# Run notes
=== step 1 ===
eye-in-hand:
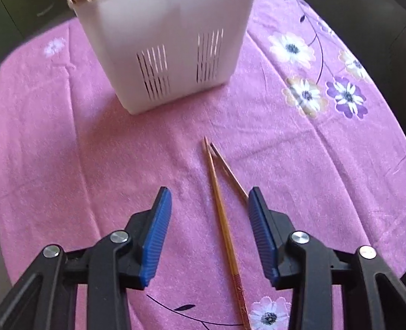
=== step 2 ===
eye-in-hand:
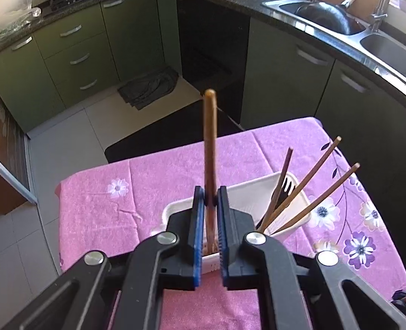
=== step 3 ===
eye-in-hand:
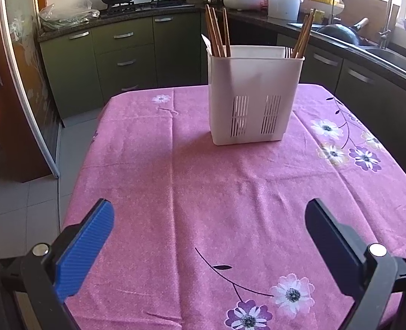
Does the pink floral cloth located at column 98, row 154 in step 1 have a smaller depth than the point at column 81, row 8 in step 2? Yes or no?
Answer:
yes
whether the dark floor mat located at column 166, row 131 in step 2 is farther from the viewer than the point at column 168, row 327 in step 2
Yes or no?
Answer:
yes
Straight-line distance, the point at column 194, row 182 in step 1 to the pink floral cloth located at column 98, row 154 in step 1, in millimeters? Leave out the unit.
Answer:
109
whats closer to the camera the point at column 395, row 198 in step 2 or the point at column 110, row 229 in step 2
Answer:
point at column 110, row 229 in step 2
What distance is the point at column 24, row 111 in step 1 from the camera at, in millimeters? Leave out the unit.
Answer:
248
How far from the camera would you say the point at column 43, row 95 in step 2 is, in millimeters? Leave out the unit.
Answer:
1273
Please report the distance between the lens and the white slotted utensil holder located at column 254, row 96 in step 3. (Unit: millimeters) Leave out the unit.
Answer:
329
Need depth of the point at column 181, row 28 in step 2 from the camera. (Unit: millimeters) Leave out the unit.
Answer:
1250
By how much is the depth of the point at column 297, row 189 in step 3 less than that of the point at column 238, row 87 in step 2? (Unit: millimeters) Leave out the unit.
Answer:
826
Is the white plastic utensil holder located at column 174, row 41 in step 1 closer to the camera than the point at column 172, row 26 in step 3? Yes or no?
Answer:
yes
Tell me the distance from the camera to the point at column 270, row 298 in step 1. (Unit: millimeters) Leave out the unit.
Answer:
201
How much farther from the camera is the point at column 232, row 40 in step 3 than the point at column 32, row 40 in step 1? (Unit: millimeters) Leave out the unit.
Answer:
1036
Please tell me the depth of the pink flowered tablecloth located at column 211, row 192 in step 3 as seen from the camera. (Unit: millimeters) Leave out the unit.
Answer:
323
